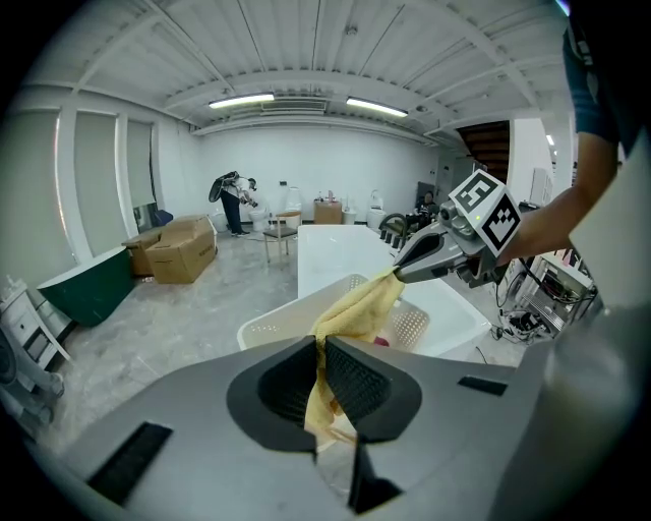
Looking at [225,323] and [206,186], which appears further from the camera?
[206,186]

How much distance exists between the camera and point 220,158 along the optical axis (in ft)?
10.286

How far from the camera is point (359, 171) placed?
3787 mm

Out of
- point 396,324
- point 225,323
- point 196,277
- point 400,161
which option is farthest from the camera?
point 400,161

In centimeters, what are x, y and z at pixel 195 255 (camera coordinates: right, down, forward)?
(-160.4, -6.1, 160.8)

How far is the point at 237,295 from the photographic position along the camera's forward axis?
144.0 cm

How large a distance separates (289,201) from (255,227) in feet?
3.451

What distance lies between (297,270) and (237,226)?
6.723 feet

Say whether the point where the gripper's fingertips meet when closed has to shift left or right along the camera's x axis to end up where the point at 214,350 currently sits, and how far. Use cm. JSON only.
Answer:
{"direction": "left", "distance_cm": 79.6}

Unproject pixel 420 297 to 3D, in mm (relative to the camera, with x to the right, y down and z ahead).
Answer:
(450, 171, 635)

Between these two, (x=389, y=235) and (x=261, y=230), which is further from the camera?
(x=261, y=230)

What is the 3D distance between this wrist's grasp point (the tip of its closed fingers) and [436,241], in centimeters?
22.8

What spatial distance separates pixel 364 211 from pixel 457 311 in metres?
4.179

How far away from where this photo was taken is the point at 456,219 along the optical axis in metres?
0.180

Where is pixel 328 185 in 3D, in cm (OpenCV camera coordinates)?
(11.8, -201.6, 388.0)

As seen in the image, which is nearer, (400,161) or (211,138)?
(211,138)

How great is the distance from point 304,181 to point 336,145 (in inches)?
50.37

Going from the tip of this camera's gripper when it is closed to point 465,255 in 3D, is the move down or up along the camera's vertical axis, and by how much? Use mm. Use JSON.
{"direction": "up", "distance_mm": 60}

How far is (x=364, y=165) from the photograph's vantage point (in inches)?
146.66

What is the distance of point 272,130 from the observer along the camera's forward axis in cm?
307.1

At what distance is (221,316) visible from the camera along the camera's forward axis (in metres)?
1.167

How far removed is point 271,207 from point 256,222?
0.739 meters

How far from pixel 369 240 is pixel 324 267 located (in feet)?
1.717

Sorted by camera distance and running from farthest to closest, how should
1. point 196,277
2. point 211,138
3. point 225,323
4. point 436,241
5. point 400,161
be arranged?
1. point 400,161
2. point 211,138
3. point 196,277
4. point 225,323
5. point 436,241

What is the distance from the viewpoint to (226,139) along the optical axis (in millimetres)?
2961

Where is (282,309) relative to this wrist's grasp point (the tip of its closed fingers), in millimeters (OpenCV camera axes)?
(-103, 59, 228)

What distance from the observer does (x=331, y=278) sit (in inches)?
61.99
